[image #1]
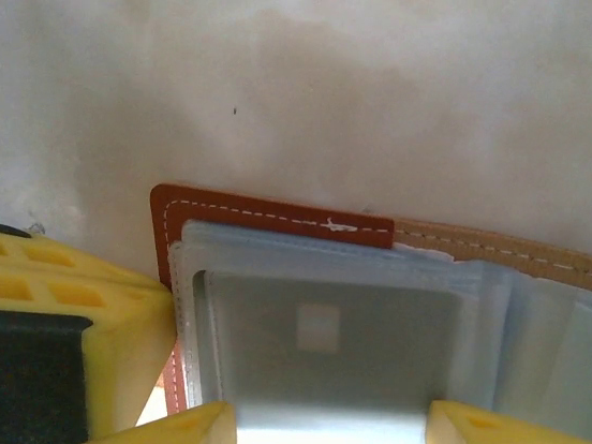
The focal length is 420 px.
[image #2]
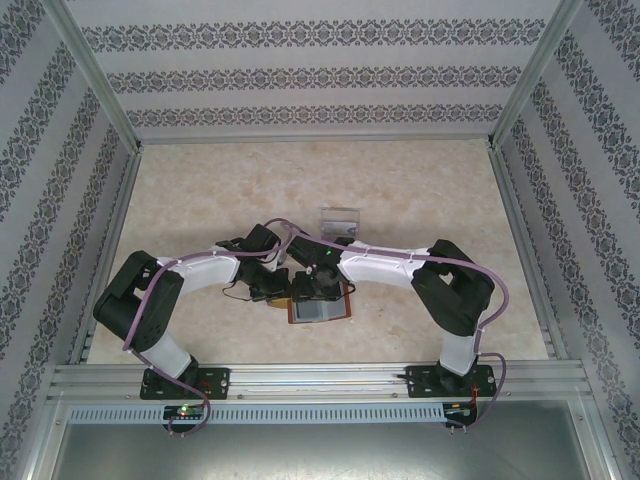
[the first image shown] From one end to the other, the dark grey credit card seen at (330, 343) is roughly 5.8cm.
